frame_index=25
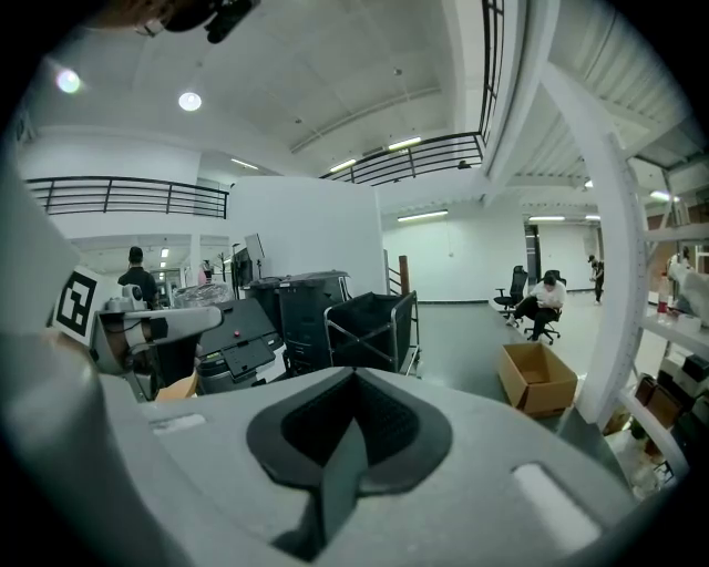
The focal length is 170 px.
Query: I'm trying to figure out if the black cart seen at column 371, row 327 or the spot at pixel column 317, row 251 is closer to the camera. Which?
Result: The black cart seen at column 371, row 327
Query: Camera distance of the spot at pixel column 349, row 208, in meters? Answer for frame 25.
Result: 1.89 m
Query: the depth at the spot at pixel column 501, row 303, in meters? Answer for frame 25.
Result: 2.80 m
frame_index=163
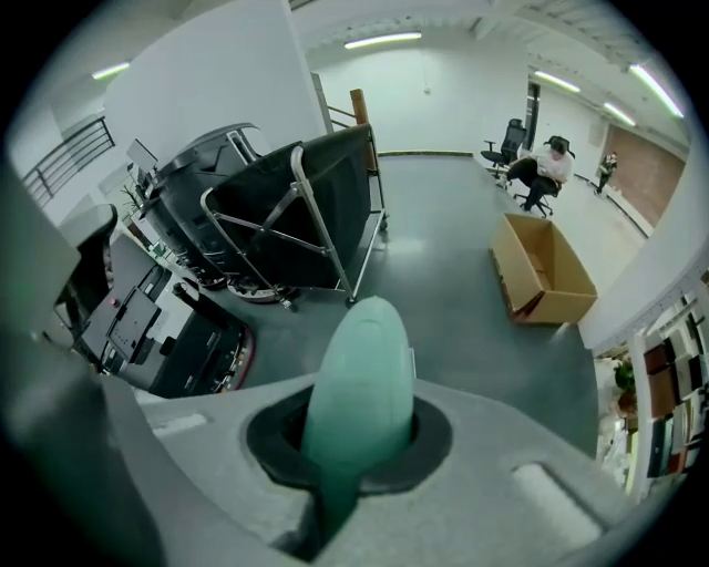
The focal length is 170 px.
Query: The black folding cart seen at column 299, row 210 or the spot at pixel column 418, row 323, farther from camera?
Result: The spot at pixel column 418, row 323
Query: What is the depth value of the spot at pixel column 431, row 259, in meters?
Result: 1.06 m
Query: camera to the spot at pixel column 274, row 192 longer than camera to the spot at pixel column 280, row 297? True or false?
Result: False
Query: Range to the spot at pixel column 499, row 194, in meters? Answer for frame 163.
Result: 1.49 m
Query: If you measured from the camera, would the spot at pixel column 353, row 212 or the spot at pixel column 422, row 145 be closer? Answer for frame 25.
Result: The spot at pixel column 353, row 212
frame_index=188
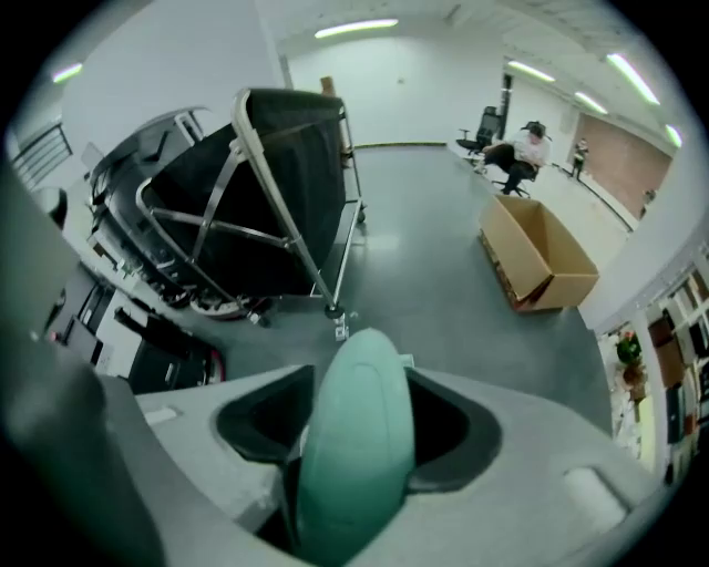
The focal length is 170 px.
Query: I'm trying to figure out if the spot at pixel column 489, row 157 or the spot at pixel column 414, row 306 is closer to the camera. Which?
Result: The spot at pixel column 414, row 306
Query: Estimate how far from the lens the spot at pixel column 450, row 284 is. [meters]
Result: 0.80 m
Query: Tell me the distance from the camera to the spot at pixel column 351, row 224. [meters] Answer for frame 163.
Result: 0.76 m
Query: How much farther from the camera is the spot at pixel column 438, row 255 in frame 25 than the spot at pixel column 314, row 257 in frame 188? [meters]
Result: 3.40 m
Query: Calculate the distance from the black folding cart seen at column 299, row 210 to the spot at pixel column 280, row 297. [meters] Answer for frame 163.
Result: 0.63 m
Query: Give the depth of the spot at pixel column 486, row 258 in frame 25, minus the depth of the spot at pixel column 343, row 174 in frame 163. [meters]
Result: 2.78 m
